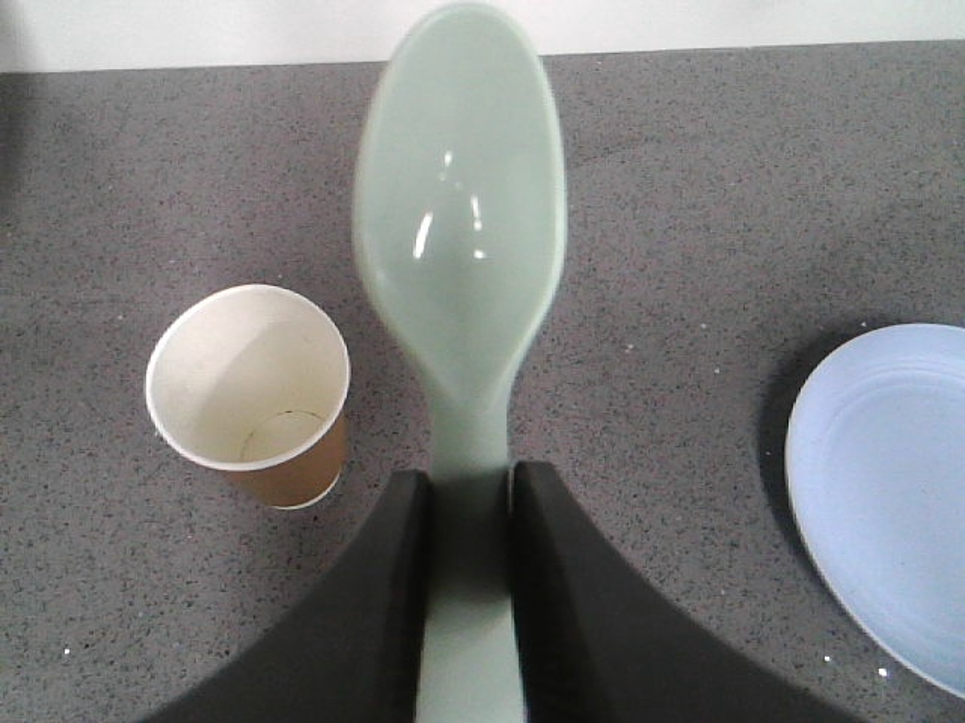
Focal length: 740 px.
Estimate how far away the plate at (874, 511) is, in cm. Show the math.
Actual size ≈ 18.6 cm
Opposite edges: (874, 330), (874, 639)
Size in the image = 639 - 330 = 309 px
Distance = focal length · actual size / size in the image = 740 · 18.6 / 309 = 44.5 cm
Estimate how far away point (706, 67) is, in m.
0.621
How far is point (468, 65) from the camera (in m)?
0.129
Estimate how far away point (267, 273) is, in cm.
50.4
